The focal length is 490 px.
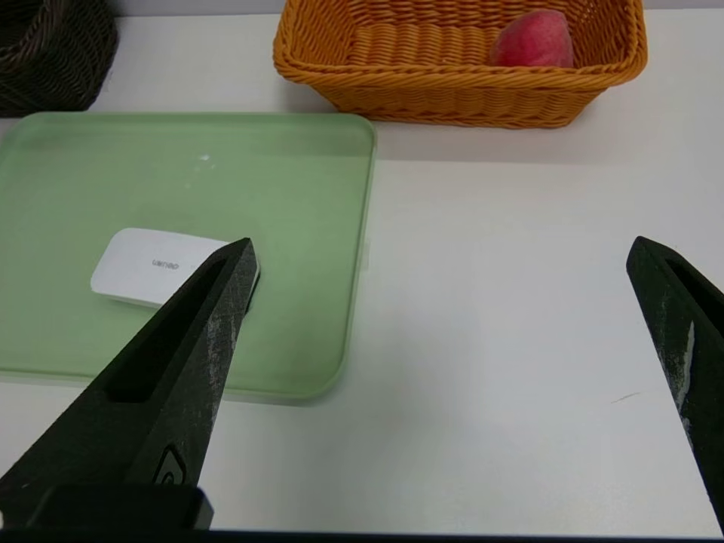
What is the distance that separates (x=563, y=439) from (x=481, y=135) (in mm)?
272

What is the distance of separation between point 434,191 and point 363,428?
0.208m

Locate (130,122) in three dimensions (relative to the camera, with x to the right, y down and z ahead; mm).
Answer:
(-232, -151, 511)

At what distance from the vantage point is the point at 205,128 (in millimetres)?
496

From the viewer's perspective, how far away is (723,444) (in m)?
0.076

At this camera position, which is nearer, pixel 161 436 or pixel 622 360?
pixel 161 436

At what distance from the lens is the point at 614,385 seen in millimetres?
329

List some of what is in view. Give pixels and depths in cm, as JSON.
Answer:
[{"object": "green tray", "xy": [62, 173], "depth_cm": 49.6}]

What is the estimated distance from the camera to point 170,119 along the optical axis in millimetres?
501

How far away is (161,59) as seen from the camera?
55.8 cm

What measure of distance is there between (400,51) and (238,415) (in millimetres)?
381

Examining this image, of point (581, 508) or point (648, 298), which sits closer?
point (648, 298)

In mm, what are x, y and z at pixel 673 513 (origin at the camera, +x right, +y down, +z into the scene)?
(195, 152, 290)

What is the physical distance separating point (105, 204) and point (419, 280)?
0.303 meters

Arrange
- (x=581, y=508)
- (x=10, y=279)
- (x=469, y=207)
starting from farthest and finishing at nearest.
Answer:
(x=10, y=279)
(x=469, y=207)
(x=581, y=508)

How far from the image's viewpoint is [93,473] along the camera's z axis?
0.063 meters

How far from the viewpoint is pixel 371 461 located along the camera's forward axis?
13.09 inches

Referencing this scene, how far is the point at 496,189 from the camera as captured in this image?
0.417 metres
